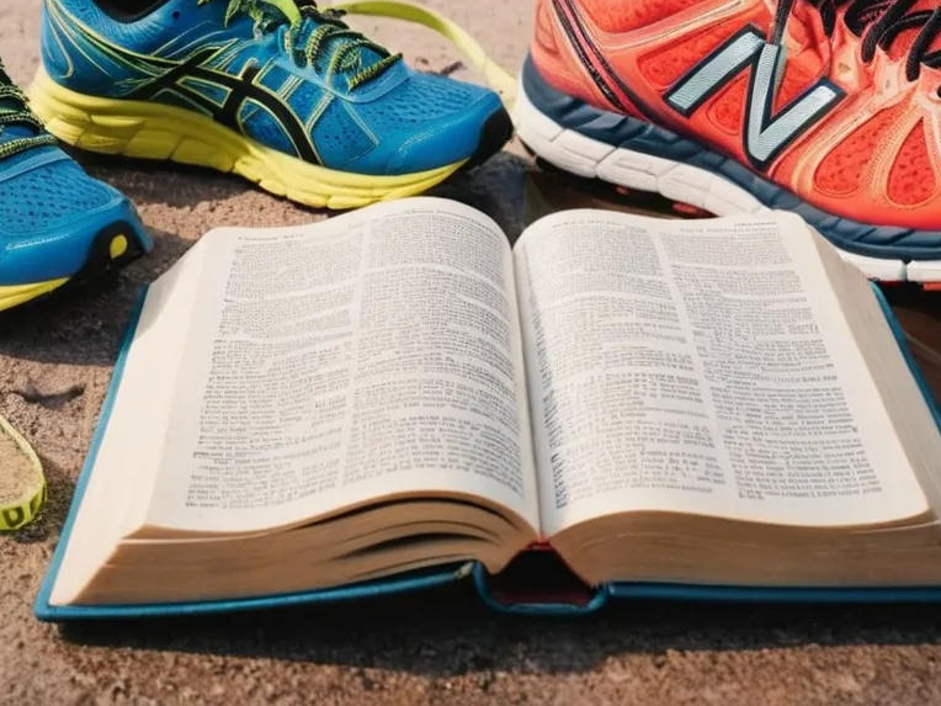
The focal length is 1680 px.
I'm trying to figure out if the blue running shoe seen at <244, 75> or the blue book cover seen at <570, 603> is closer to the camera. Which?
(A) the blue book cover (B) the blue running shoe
A

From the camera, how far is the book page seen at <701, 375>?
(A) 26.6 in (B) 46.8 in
A

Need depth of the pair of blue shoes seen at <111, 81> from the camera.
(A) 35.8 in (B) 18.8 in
A

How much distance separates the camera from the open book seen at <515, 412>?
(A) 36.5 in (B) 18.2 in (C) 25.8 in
C

